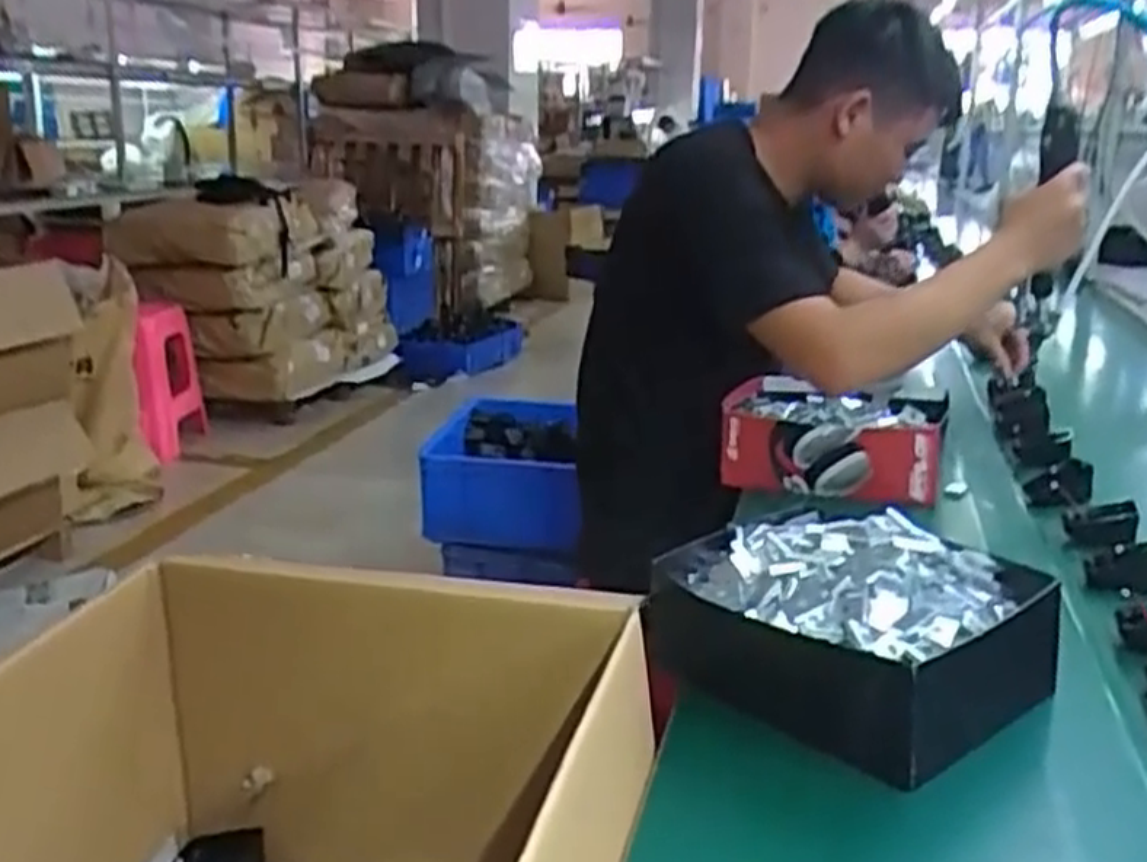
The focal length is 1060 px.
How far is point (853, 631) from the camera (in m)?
0.713
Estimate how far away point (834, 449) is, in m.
1.206
